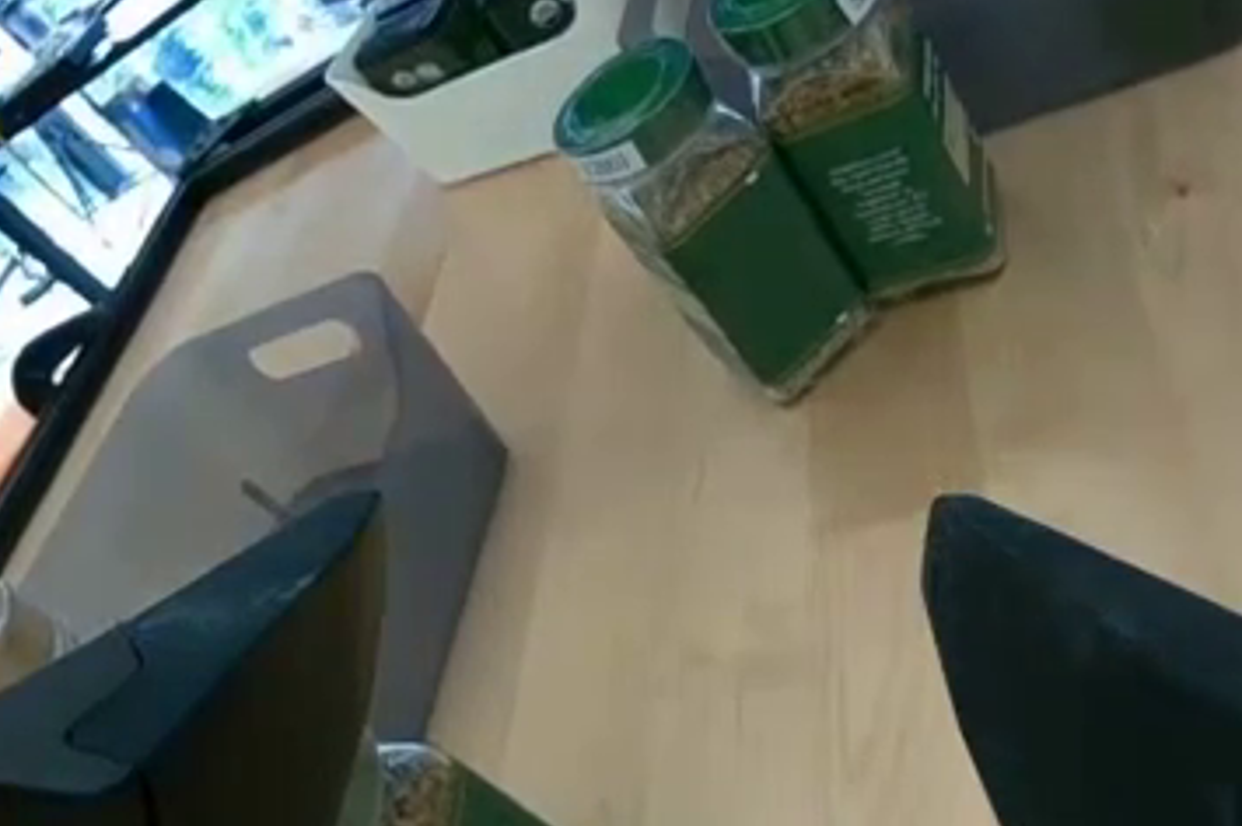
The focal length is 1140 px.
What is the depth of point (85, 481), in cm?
41.6
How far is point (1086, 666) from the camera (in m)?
0.079
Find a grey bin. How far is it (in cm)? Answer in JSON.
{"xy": [306, 404], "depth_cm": 44.2}
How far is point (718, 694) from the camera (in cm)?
29.1
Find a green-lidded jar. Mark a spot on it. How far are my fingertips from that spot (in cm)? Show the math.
Where the fingertips would meet: at (635, 559), depth: about 11.0 cm
Green-lidded jar: at (704, 208), depth: about 30.3 cm
Forward = object depth - fingertip depth = 30.3 - 11.0 = 19.3 cm
Right of the fingertips: about 3.6 cm
Down from the fingertips: about -6.0 cm
Total distance = sqrt(forward^2 + right^2 + down^2) = sqrt(19.3^2 + 3.6^2 + (-6.0)^2) = 20.5 cm
